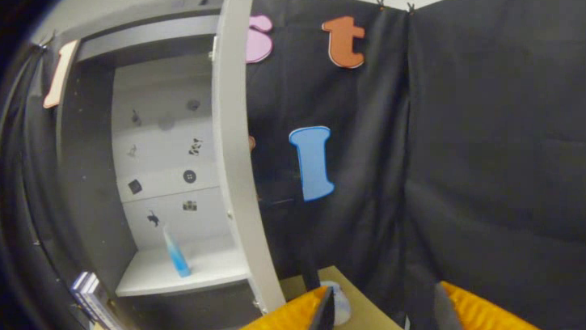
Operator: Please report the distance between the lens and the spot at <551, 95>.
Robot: around 45.9 cm
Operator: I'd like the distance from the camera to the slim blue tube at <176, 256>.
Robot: around 51.3 cm
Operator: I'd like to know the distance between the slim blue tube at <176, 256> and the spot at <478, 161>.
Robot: around 96.2 cm
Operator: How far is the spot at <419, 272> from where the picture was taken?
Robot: around 110.5 cm
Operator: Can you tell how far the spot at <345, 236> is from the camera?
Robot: around 117.5 cm
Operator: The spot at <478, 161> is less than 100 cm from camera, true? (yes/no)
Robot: yes
